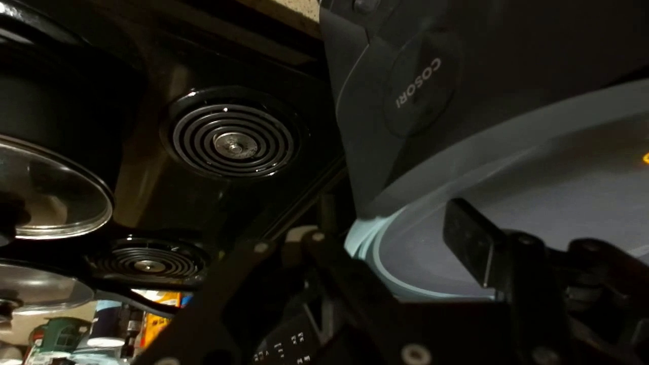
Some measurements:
Is point (479,44) nearer the camera than point (64,349), or is it the reverse?

Point (479,44)

Pick the farther one: point (405,162) or the blue plate at (547,192).

Point (405,162)

Which one is deeper in the image, point (64,142) or point (302,23)?

Point (302,23)

Is it point (494,143) or point (313,107) that's farther from the camera?

Point (313,107)

